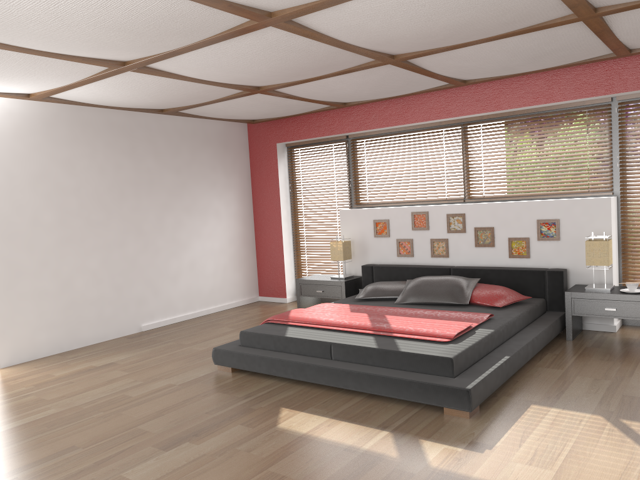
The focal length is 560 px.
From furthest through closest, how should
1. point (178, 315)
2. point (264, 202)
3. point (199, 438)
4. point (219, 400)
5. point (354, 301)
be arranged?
point (264, 202) > point (178, 315) > point (354, 301) > point (219, 400) > point (199, 438)

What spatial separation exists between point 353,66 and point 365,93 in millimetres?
842

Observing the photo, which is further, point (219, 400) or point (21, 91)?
point (21, 91)

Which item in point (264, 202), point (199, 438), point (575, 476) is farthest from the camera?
point (264, 202)

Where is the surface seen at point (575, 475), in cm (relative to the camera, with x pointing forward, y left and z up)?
(255, -117, -108)

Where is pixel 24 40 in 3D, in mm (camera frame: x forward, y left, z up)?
(3196, 1702, 1148)

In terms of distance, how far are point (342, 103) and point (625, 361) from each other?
3.74 m

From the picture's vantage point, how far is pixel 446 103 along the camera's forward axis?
5801 mm

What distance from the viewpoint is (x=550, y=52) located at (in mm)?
4204

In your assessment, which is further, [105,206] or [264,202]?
[264,202]

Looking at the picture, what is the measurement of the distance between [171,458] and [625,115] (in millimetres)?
4666

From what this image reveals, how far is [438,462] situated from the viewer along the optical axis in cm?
275

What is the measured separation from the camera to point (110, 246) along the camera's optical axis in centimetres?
585

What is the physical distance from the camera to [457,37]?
11.9 ft

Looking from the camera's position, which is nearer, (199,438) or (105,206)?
(199,438)

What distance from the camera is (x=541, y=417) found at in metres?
3.22

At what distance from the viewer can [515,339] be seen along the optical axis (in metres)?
4.22

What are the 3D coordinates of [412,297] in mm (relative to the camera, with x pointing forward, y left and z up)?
(5172, -857, -539)

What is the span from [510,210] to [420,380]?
2611mm

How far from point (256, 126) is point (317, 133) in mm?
1033

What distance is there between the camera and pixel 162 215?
639cm

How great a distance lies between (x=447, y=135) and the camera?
6003mm

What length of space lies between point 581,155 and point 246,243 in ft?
13.8
